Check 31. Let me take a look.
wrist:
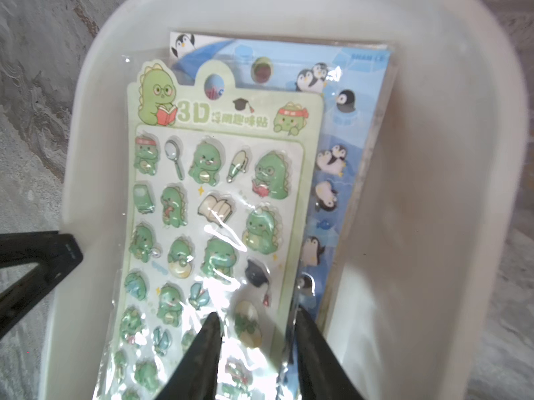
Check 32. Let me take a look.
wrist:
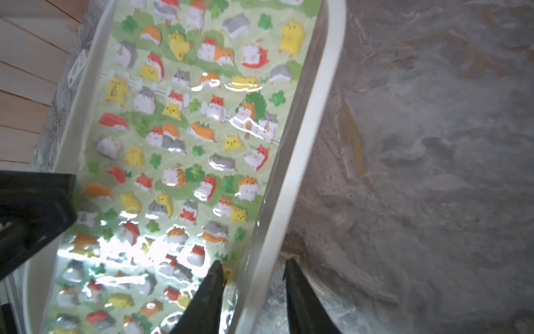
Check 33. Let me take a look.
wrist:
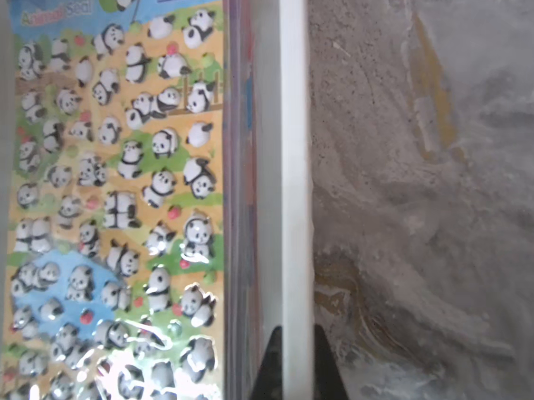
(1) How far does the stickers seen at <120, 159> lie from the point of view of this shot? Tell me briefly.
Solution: Around 0.119 m.
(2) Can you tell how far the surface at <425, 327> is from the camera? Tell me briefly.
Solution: 0.109 m or so.
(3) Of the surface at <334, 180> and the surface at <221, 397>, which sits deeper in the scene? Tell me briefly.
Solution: The surface at <334, 180> is more distant.
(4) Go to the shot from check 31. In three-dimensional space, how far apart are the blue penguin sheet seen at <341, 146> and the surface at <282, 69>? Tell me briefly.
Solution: My estimate is 0.036 m.
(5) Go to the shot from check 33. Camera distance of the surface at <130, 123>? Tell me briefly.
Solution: Approximately 0.116 m.
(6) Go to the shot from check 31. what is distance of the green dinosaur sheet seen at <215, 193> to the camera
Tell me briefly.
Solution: About 0.098 m.
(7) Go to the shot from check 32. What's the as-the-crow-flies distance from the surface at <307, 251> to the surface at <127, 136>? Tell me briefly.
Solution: 0.129 m or so.
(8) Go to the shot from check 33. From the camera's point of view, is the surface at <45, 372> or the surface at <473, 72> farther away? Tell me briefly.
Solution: The surface at <45, 372> lies farther out.
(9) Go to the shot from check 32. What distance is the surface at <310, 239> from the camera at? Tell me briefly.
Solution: The surface at <310, 239> sits about 0.122 m away.
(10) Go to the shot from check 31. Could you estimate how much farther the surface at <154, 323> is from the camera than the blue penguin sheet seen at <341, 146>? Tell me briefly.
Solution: The surface at <154, 323> sits 0.025 m further back.
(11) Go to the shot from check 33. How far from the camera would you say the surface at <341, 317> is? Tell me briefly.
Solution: That's 0.125 m.
